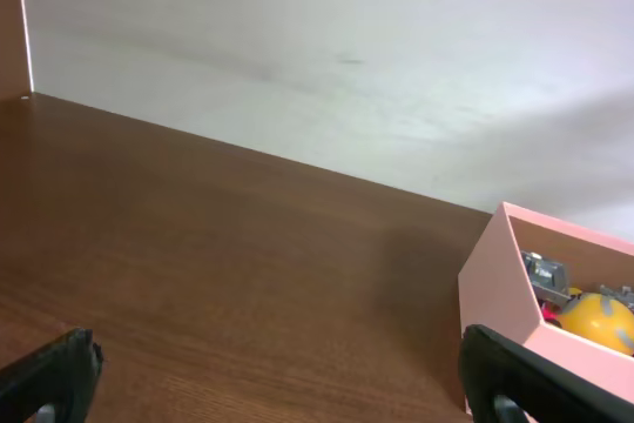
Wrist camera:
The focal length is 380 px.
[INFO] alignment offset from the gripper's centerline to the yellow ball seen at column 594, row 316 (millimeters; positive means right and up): [252, -137]
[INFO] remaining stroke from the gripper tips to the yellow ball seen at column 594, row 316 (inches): 6.5
